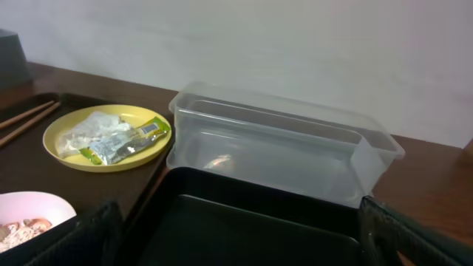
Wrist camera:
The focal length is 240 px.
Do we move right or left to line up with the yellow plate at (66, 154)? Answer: left
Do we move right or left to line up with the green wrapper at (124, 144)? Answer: left
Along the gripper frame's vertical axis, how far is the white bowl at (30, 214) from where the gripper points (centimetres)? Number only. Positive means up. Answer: -9.8
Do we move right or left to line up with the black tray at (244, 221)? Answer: right
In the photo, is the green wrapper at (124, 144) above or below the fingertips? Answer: above
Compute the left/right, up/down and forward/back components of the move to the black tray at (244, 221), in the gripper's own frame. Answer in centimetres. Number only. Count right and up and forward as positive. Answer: (1.2, -15.6, 15.5)
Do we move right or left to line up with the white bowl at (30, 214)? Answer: left
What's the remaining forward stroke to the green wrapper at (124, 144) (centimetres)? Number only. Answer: 24.0
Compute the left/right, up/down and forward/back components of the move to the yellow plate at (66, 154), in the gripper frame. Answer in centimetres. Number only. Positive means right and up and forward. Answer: (-23.7, -9.6, 21.7)
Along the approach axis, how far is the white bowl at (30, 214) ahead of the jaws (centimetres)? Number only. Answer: 10.4
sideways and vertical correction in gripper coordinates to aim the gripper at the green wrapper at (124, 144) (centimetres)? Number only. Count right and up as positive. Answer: (-16.3, -9.2)
